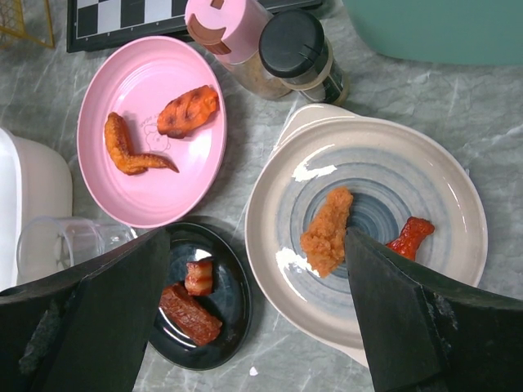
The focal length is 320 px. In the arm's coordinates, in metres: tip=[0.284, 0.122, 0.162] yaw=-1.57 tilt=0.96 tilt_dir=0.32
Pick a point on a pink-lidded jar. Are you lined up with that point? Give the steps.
Pink-lidded jar: pixel (225, 26)
Spot straight below the gripper: (321, 220)
Gap right in the picture ≈ -0.042 m
Gap up in the picture ≈ 0.126 m
Picture right, in the arm's axes = (cos(yaw), sin(yaw)) = (cos(-1.57), sin(-1.57)) = (0.001, -1.000)
Picture up, in the arm's axes = (-sin(yaw), cos(yaw)) = (1.000, 0.001)
Move = gap right × picture right + gap up × picture up = -0.042 × (0.001, -1.000) + 0.126 × (1.000, 0.001) = (0.126, 0.042) m
Target = tip + move = (0.284, 0.122) + (0.126, 0.042) = (0.410, 0.164) m
Distance to move = √(0.126² + 0.042²) = 0.133 m
Lined up (within 0.02 m)? 0.133 ≥ 0.02, so no
